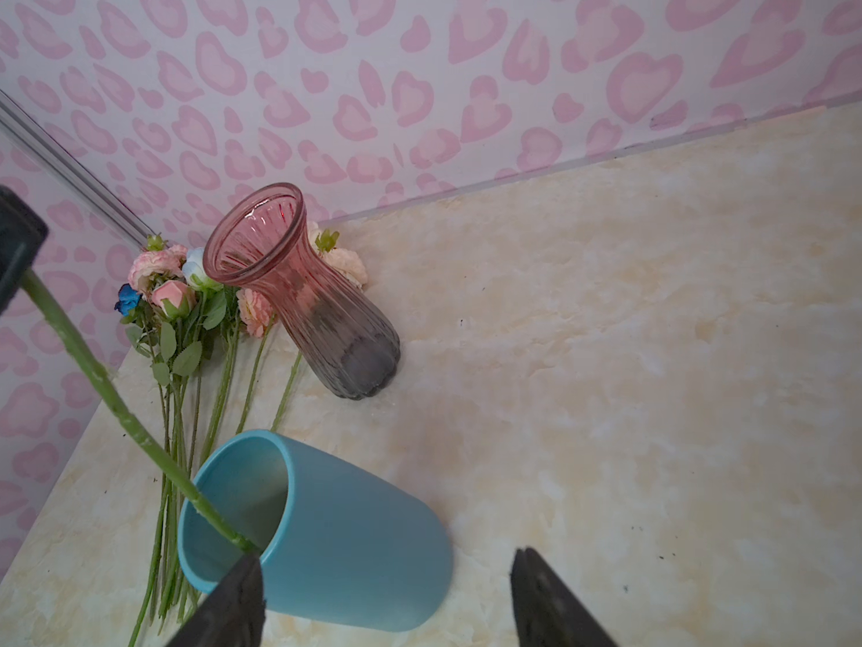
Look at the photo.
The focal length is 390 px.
Question: If depth is the z coordinate along the optical axis, pointing away from the lens, is the depth of the blue vase @ (355, 557) higher than that of the thin green stem @ (286, 397)?
Answer: no

Question: Suppose you skip the thin green stem @ (286, 397) except when it is nearer the camera than the blue vase @ (355, 557). Do you skip the thin green stem @ (286, 397)?
Answer: yes

